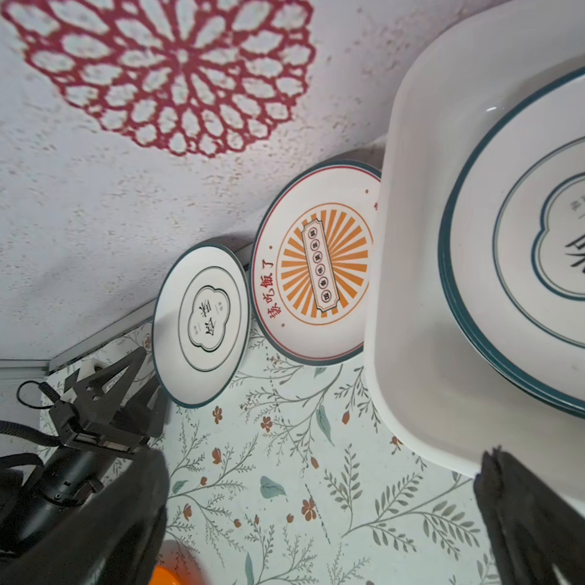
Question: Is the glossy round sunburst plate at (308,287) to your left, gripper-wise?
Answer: Yes

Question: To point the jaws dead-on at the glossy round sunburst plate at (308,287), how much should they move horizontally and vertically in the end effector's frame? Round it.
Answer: Left: 2cm, down: 6cm.

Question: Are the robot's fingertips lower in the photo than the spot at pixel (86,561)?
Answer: No.

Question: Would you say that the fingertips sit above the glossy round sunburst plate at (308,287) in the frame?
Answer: No.

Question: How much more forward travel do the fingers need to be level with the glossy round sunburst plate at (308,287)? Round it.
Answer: Approx. 23cm.

